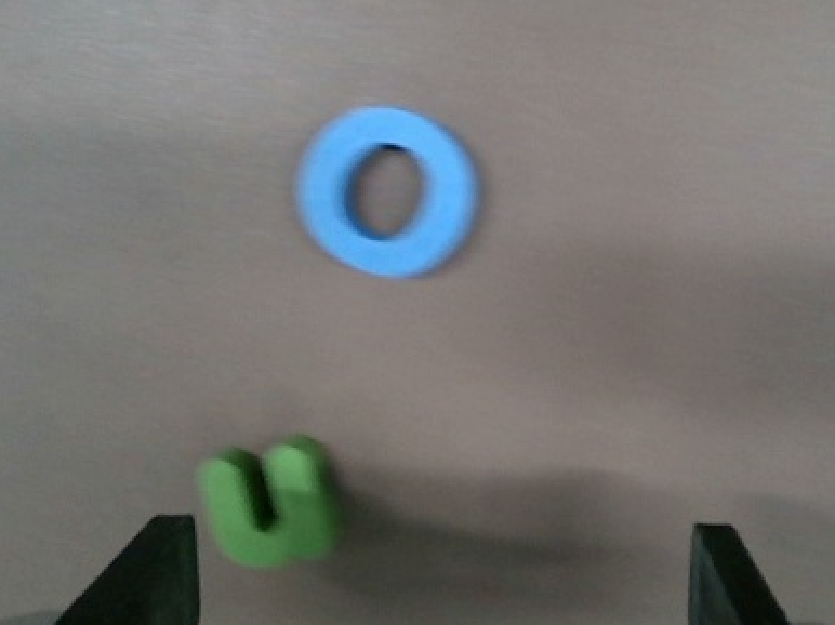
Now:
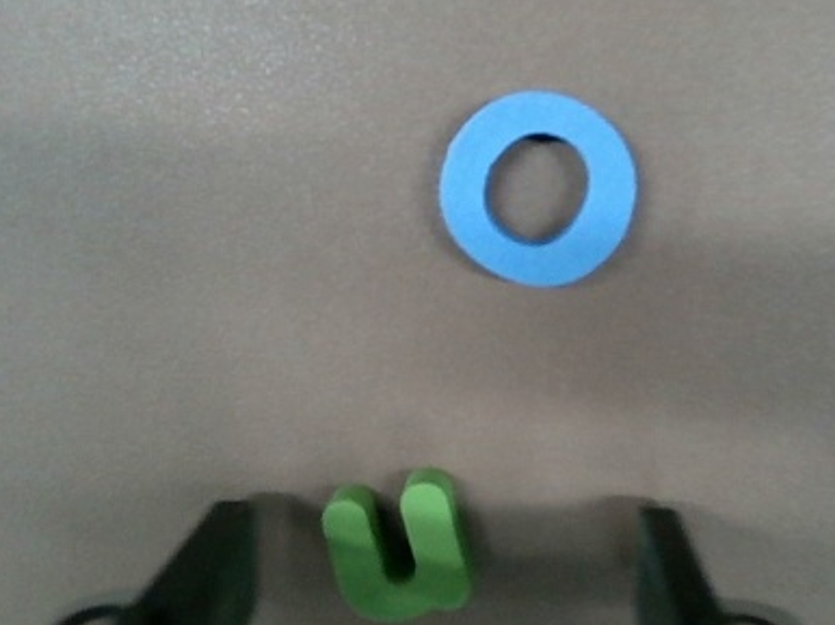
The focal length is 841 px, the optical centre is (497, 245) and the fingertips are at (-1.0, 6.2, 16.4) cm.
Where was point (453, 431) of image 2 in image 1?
[319, 403]
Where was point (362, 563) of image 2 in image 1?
[231, 514]
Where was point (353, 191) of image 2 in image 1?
[230, 189]
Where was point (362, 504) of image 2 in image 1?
[234, 464]
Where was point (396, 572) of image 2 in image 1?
[264, 523]
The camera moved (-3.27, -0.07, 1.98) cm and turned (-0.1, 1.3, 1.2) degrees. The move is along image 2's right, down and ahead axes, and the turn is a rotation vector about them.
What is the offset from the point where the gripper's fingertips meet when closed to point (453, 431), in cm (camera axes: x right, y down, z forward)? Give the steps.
In image 1: (319, 403)
Lens distortion: small
Corrected for the turn = (319, 403) rotated by (0.1, -1.3, -1.2) degrees = (302, 406)
Shift in x = 302 - 453 = -151 px
Pixels from centre = 302 - 497 = -195 px
Depth = (focal length * move right - pixels from centre * move ahead) / shift = (841 * (-3.27) - (-195) * 1.98) / (-151) = (-2750.07 - (-386.1)) / (-151) = -2363.97 / (-151) = 15.7 cm
Right of the camera = (x - centre x) * depth / focal length = (453 - 497) * 15.7 / 841 = -0.8 cm
Down from the camera = (y - centre y) * depth / focal length = (431 - 245) * 15.7 / 841 = 3.5 cm
Offset = (right, down, depth) - fingertips = (-0.8, 3.5, 15.7) - (-1.0, 6.2, 16.4) = (0.2, -2.7, -0.7) cm
Between the fingers? no
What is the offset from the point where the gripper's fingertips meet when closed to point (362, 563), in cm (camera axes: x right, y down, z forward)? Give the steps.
In image 1: (231, 514)
Lens distortion: small
Corrected for the turn = (231, 514) rotated by (0.1, -1.3, -1.2) degrees = (216, 520)
Shift in x = 216 - 362 = -146 px
Pixels from centre = 216 - 497 = -281 px
Depth = (focal length * move right - pixels from centre * move ahead) / shift = (841 * (-3.27) - (-281) * 1.98) / (-146) = (-2750.07 - (-556.38)) / (-146) = -2193.69 / (-146) = 15.0 cm
Right of the camera = (x - centre x) * depth / focal length = (362 - 497) * 15.0 / 841 = -2.4 cm
Down from the camera = (y - centre y) * depth / focal length = (563 - 245) * 15.0 / 841 = 5.7 cm
Offset = (right, down, depth) - fingertips = (-2.4, 5.7, 15.0) - (-1.0, 6.2, 16.4) = (-1.4, -0.5, -1.4) cm
Between the fingers? yes
